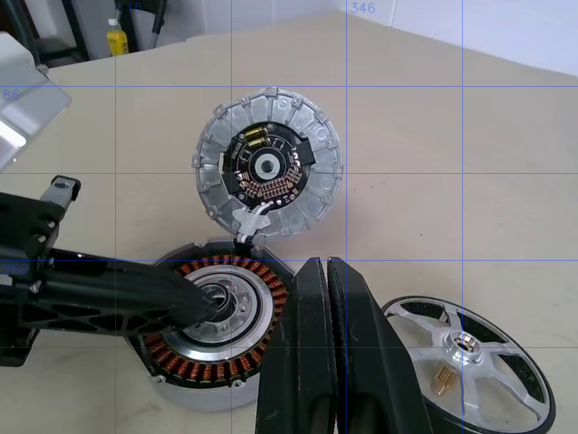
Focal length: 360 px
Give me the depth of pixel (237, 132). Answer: 21.3 cm.
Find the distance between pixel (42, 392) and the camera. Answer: 17.0 cm.
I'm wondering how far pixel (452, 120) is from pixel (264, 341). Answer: 34.7 cm.
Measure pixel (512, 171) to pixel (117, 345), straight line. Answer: 34.8 cm.
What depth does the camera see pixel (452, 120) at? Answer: 39.9 cm.
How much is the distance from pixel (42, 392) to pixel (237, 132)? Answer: 17.0 cm.
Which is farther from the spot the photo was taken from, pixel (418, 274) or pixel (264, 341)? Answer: Pixel (418, 274).
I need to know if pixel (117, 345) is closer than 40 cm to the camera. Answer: Yep.
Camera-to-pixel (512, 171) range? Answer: 32.1 cm.
